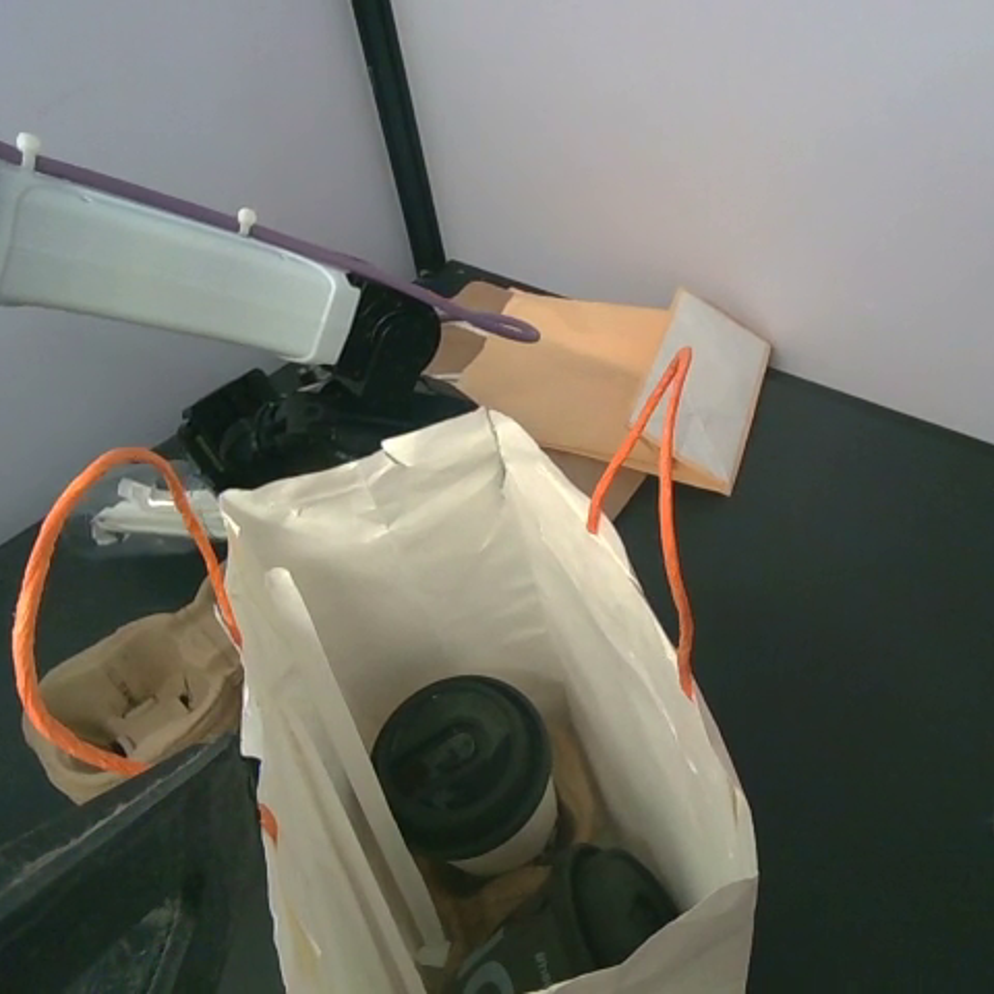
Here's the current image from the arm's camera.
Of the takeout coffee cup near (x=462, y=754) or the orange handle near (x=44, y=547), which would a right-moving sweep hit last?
the takeout coffee cup
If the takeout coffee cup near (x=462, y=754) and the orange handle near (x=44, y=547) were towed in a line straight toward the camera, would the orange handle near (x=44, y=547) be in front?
yes
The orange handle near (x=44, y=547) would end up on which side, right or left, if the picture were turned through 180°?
right
